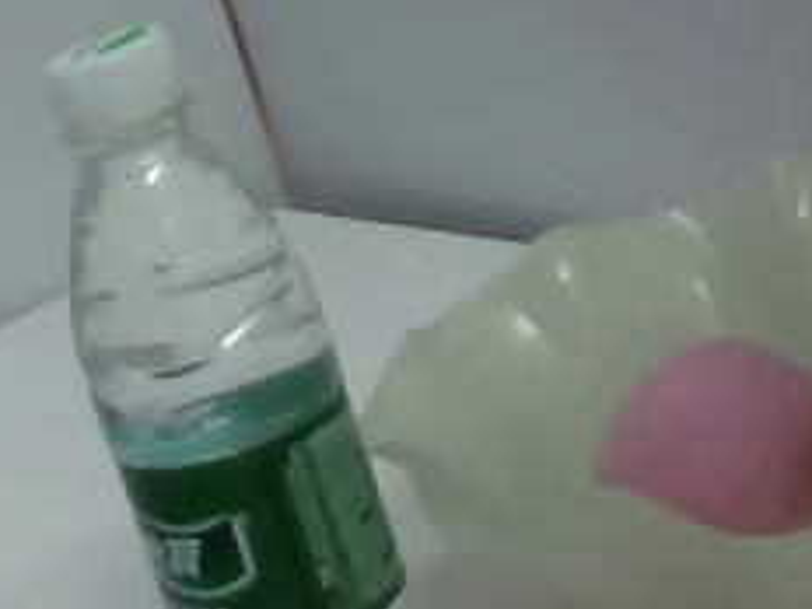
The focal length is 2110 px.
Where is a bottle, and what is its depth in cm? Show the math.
Location: (204, 351)
Endpoints: (107, 431), (333, 356)
Apparent span = √((333 − 107)² + (431 − 356)²) = 238 px
Physical span ≈ 5.6 cm
Distance from the camera = focal length × physical span / apparent span = 2110 × 5.6 / 238 = 49.6 cm
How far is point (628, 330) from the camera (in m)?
0.61
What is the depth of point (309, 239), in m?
0.92
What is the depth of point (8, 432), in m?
0.81
